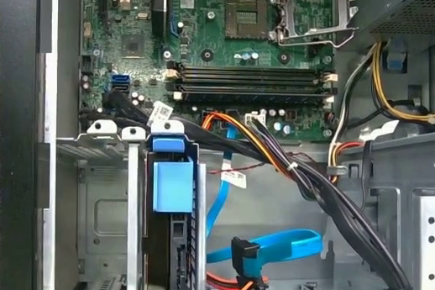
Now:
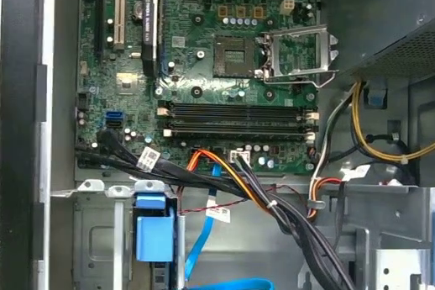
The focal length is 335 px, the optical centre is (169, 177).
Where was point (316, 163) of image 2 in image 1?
[334, 129]
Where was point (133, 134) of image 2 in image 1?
[140, 98]
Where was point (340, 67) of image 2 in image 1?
[360, 24]
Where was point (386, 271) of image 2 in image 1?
[431, 220]
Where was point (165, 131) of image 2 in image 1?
[175, 94]
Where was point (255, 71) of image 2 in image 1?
[269, 33]
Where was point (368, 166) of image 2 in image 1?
[396, 122]
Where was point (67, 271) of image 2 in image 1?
[72, 245]
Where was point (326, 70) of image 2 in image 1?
[344, 27]
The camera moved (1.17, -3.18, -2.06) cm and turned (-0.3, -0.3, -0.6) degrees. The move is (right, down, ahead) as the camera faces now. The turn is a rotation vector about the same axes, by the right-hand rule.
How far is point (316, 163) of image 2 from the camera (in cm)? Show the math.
Same point in image 1: (334, 129)
Lens distortion: small
Corrected for the turn = (334, 129) rotated by (0.3, 0.3, 0.6) degrees = (337, 129)
Parallax in y = 129 - 163 = -34 px
Pixels from centre = 129 - 177 = -48 px
Depth = (focal length * move down - pixels from centre * move ahead) / parallax = (335 * (-3.18) - (-48) * (-2.06)) / (-34) = (-1065.3 - 98.88) / (-34) = -1164.18 / (-34) = 34.2 cm
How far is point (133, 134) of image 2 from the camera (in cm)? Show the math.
Same point in image 1: (140, 98)
Lens distortion: small
Corrected for the turn = (140, 98) rotated by (0.3, 0.3, 0.6) degrees = (143, 96)
Parallax in y = 96 - 134 = -38 px
Pixels from centre = 96 - 177 = -81 px
Depth = (focal length * move down - pixels from centre * move ahead) / parallax = (335 * (-3.18) - (-81) * (-2.06)) / (-38) = (-1065.3 - 166.86) / (-38) = -1232.16 / (-38) = 32.4 cm
